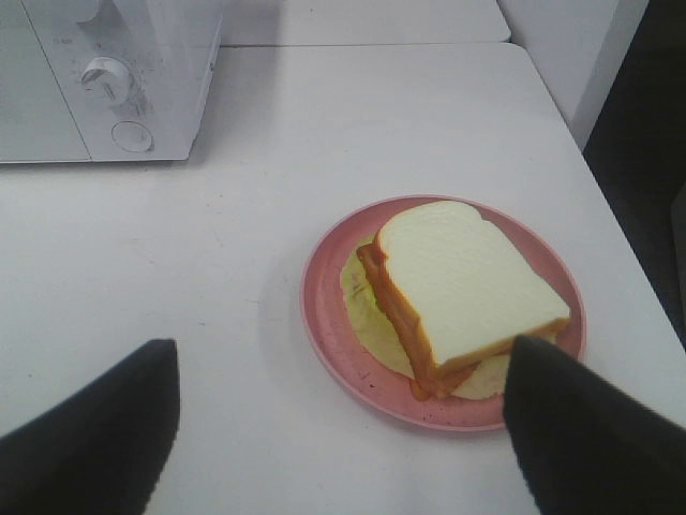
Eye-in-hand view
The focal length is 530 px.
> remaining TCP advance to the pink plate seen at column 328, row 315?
The pink plate seen at column 328, row 315 is 10.3 inches ahead.
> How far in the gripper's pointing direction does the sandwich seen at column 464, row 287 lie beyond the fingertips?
Roughly 9.3 inches ahead of the tips.
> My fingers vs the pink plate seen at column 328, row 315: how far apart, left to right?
That's 0.2 inches to the left.
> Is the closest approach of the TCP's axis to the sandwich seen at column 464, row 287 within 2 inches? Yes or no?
no
